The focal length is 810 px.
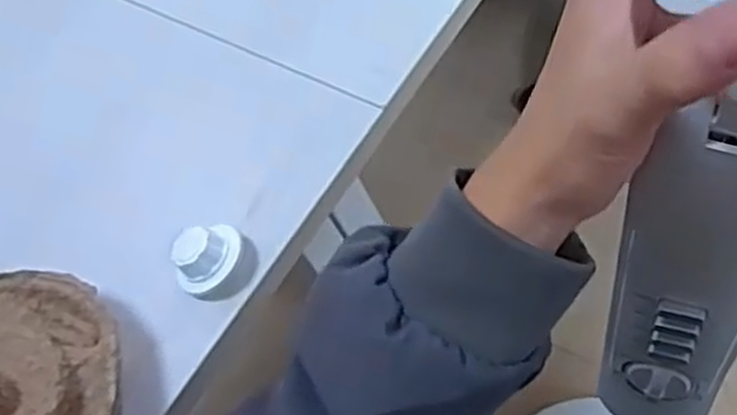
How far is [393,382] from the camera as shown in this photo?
307mm

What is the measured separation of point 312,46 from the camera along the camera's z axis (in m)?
1.640

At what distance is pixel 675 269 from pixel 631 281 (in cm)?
2.6

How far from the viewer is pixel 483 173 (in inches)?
12.17

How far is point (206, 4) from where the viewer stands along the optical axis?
1.653 m

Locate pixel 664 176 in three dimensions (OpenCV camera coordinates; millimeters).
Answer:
(119, -13, 307)

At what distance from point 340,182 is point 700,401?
28.9 cm

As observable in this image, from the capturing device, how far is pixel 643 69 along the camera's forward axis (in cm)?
21.5

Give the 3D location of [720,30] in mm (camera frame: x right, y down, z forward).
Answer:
(91, -46, 200)

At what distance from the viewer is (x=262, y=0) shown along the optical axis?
1.656 meters

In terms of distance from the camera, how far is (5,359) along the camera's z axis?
52.7 cm

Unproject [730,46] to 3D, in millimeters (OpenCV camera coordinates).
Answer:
(94, -41, 198)

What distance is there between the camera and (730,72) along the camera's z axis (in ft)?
0.663

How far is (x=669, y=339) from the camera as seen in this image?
1.326 feet
